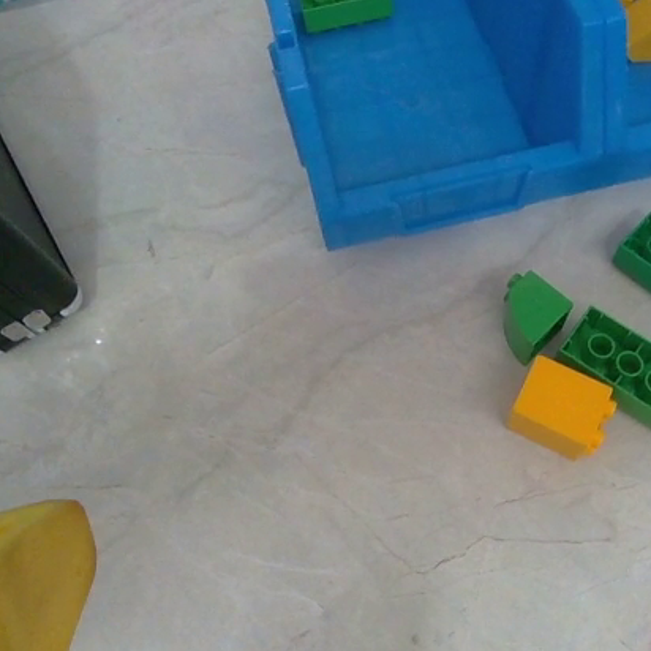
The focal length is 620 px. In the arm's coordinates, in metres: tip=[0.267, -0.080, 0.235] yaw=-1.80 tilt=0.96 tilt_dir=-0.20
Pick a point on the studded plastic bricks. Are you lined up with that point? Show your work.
Studded plastic bricks: pixel (631, 368)
Spot straight below the gripper: (412, 607)
Offset right in the picture ~ 0.115 m
Offset up in the picture ~ 0.107 m
Picture right, in the arm's axes = (cos(yaw), sin(yaw)) = (cos(-1.80), sin(-1.80)) = (-0.227, -0.974)
Picture up, in the arm's axes = (-sin(yaw), cos(yaw)) = (0.974, -0.227)
Move = offset right * picture right + offset up * picture up = 0.115 * (-0.227, -0.974) + 0.107 * (0.974, -0.227) = (0.078, -0.136) m
Target = tip + move = (0.267, -0.080) + (0.078, -0.136) = (0.345, -0.216) m
Length of the move = sqrt(0.078**2 + (-0.136)**2) = 0.157 m
Lined up (within 0.02 m)? 0.157 >= 0.02, so no
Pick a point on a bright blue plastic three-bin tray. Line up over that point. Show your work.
Bright blue plastic three-bin tray: pixel (430, 203)
Spot straight below the gripper: (412, 607)
Offset right in the picture ~ 0.015 m
Offset up in the picture ~ 0.189 m
Picture right, in the arm's axes = (cos(yaw), sin(yaw)) = (cos(-1.80), sin(-1.80)) = (-0.227, -0.974)
Picture up, in the arm's axes = (-sin(yaw), cos(yaw)) = (0.974, -0.227)
Move = offset right * picture right + offset up * picture up = 0.015 * (-0.227, -0.974) + 0.189 * (0.974, -0.227) = (0.181, -0.058) m
Target = tip + move = (0.267, -0.080) + (0.181, -0.058) = (0.448, -0.138) m
Length of the move = sqrt(0.181**2 + (-0.058)**2) = 0.190 m
Already lined up (within 0.02 m)? 0.190 >= 0.02, so no
